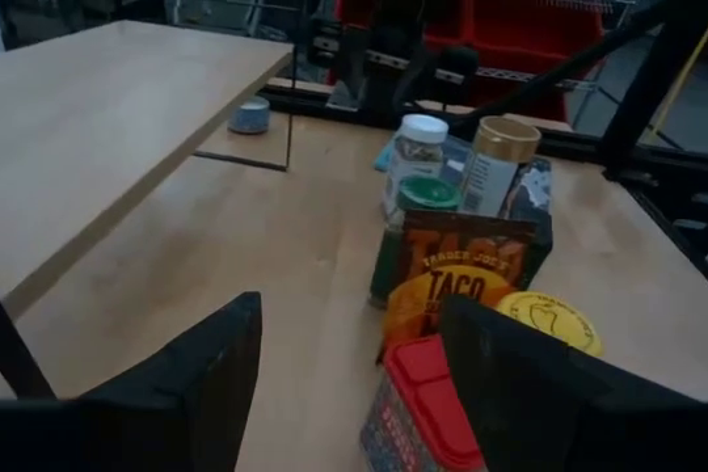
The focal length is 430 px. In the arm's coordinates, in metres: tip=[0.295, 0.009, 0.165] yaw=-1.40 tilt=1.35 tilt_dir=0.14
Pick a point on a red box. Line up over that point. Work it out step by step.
Red box: pixel (422, 407)
Spot straight below the gripper: below the picture
Gap right in the picture ~ 0.050 m
Gap up in the picture ~ 0.038 m
Picture right, in the arm's axes = (cos(yaw), sin(yaw)) = (cos(-1.40), sin(-1.40)) = (0.170, -0.985)
Picture up, in the arm's axes = (-sin(yaw), cos(yaw)) = (0.985, 0.170)
Move = gap right * picture right + gap up * picture up = 0.050 * (0.170, -0.985) + 0.038 * (0.985, 0.170) = (0.046, -0.043) m
Target = tip + move = (0.295, 0.009) + (0.046, -0.043) = (0.341, -0.034) m
Distance to move = sqrt(0.046**2 + (-0.043)**2) = 0.063 m
Already lined up (within 0.02 m)? 0.063 >= 0.02, so no
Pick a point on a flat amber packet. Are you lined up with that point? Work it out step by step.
Flat amber packet: pixel (459, 283)
Spot straight below the gripper: below the picture
Gap right in the picture ~ 0.089 m
Gap up in the picture ~ 0.125 m
Picture right, in the arm's axes = (cos(yaw), sin(yaw)) = (cos(-1.40), sin(-1.40)) = (0.170, -0.985)
Picture up, in the arm's axes = (-sin(yaw), cos(yaw)) = (0.985, 0.170)
Move = gap right * picture right + gap up * picture up = 0.089 * (0.170, -0.985) + 0.125 * (0.985, 0.170) = (0.138, -0.066) m
Target = tip + move = (0.295, 0.009) + (0.138, -0.066) = (0.433, -0.057) m
Distance to move = sqrt(0.138**2 + (-0.066)**2) = 0.153 m
Lined up (within 0.02 m)? 0.153 >= 0.02, so no
